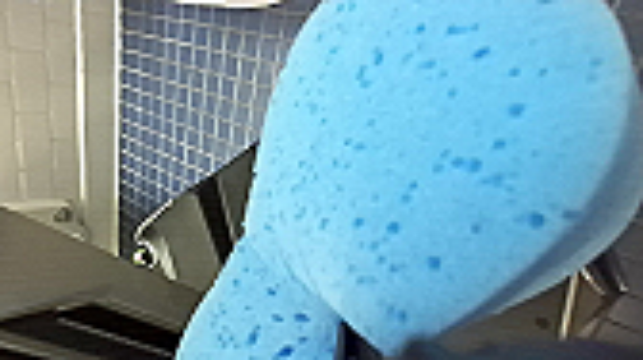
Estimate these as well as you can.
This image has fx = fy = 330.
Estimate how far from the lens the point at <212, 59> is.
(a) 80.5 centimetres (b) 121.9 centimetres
a
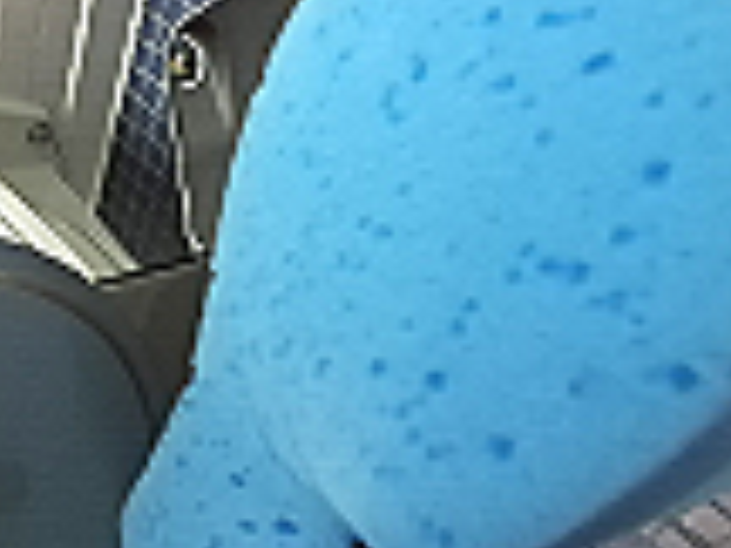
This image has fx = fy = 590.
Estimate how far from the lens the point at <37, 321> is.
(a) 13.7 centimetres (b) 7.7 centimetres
a
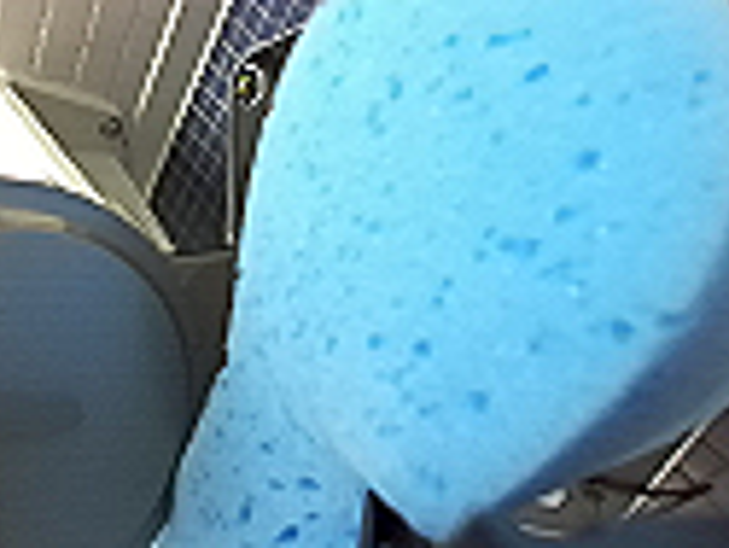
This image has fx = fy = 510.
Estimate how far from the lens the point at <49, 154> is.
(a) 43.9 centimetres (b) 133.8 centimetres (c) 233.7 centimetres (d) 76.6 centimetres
d
